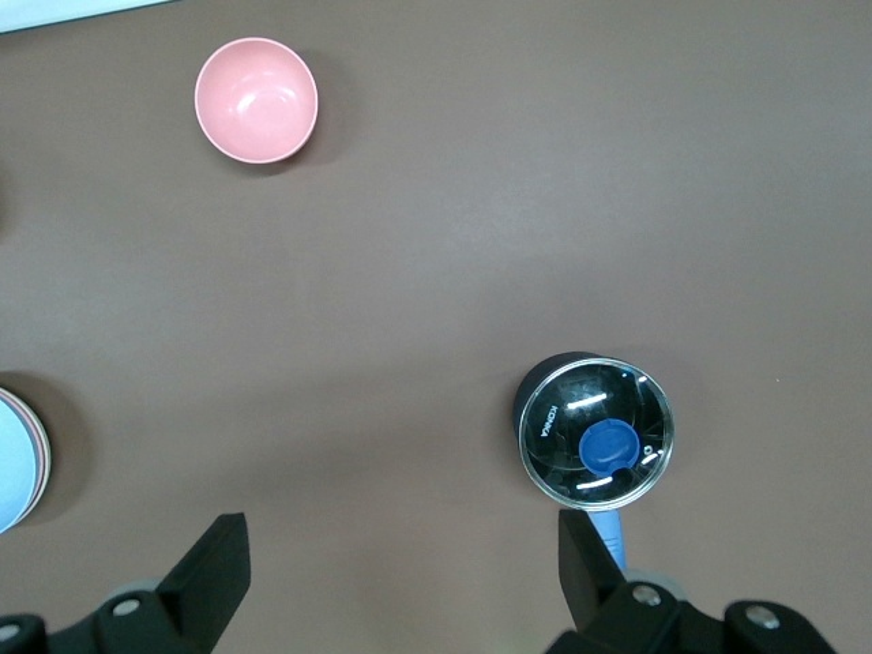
When the pink bowl at pixel (x=255, y=94) is moved to the blue plate at pixel (x=19, y=463), does it go right or left in the photo? left
Compared with 60 mm, is the pink bowl at pixel (x=255, y=94) narrower? No.
Judging by the image, which way, down or up, should the blue plate at pixel (x=19, y=463) go to reach the pink bowl at pixel (x=255, y=94)? up
